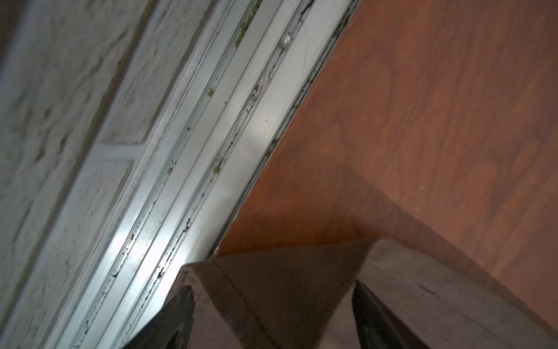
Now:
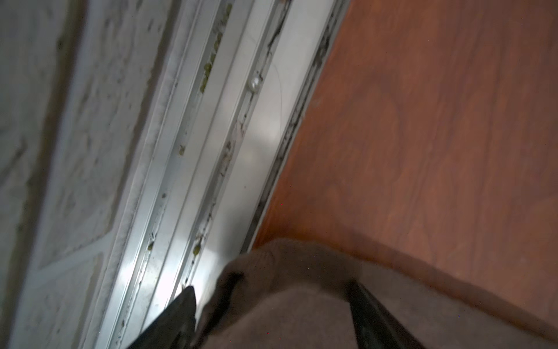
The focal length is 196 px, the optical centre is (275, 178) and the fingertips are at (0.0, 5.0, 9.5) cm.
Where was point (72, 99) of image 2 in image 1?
[157, 10]
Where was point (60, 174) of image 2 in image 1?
[134, 68]
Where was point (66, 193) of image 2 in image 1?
[132, 86]
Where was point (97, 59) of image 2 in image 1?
out of view
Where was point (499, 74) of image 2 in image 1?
[465, 63]
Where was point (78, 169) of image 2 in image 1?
[144, 71]
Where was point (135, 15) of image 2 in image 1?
out of view
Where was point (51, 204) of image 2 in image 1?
[123, 90]
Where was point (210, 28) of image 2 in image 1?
out of view
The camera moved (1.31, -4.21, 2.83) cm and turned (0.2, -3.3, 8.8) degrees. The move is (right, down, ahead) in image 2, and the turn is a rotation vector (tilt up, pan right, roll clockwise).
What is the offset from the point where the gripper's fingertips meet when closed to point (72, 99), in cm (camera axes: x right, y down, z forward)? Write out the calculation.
Match in image 1: (157, 10)
Lens distortion: small
Without the rotation = (157, 10) rotated by (-0.2, 3.3, -8.8) degrees = (149, 35)
Disparity in x = 149 - 72 = 77 px
Pixels from centre = 149 - 275 = -126 px
Depth = (focal length * move right - pixels from centre * move ahead) / disparity = (196 * 1.31 - (-126) * 2.83) / 77 = (256.76 - (-356.58)) / 77 = 613.34 / 77 = 8.0 cm
Right of the camera ~ -8.3 cm
Down from the camera ~ -3.0 cm
Offset = (right, down, depth) - fingertips = (-8.3, -3.0, 8.0) - (0.0, 5.0, 9.5) = (-8.3, -8.0, -1.5) cm
If I closed now, would that point be between the fingertips? no
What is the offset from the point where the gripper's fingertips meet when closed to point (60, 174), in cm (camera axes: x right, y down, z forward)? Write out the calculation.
Match in image 1: (134, 68)
Lens distortion: small, but non-square pixels can throw off triangulation
Depth ~ 8.3 cm
Right of the camera = (x - centre x) * depth / focal length = (60 - 275) * 8.3 / 196 = -9.1 cm
Down from the camera = (y - centre y) * depth / focal length = (174 - 178) * 8.3 / 196 = -0.2 cm
Offset = (right, down, depth) - fingertips = (-9.1, -0.2, 8.3) - (0.0, 5.0, 9.5) = (-9.1, -5.2, -1.2) cm
If I closed now, would that point be between the fingertips? no
